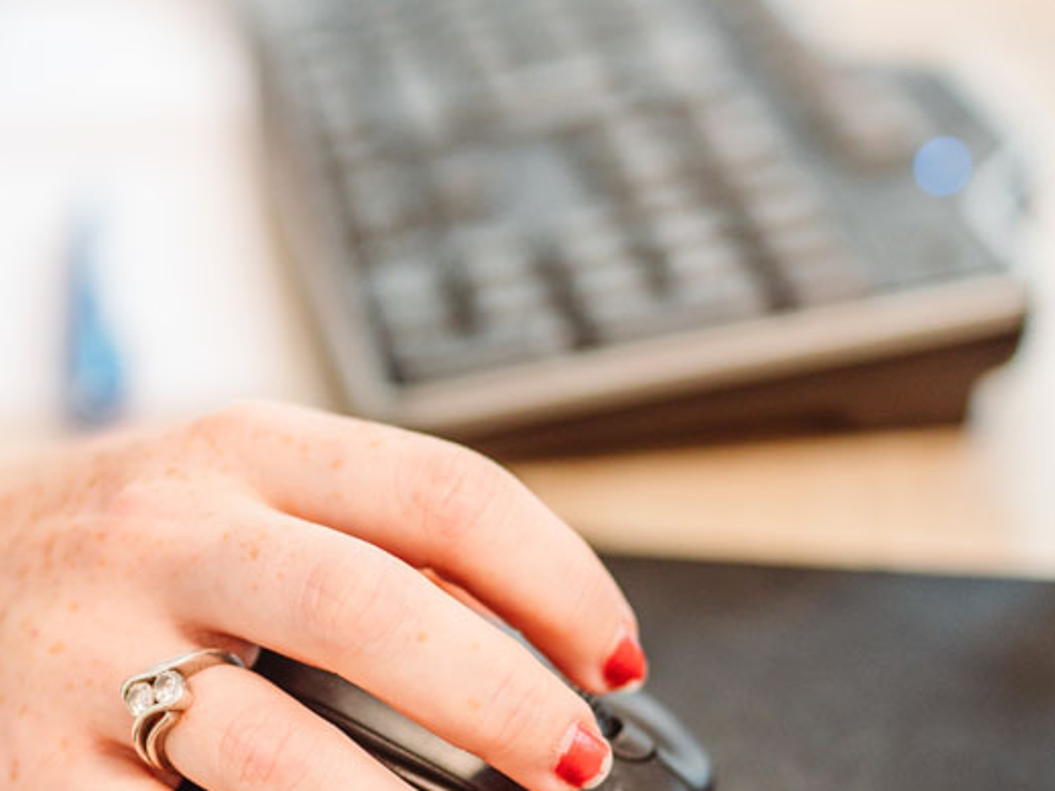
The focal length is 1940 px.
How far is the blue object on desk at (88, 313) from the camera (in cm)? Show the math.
Edge pixels: (90, 219), (90, 432)
Real size ~ 6.4 cm
Size in pixels = 432 - 219 = 213 px
Depth = focal length * real size / size in pixels = 1940 * 6.4 / 213 = 58.3 cm
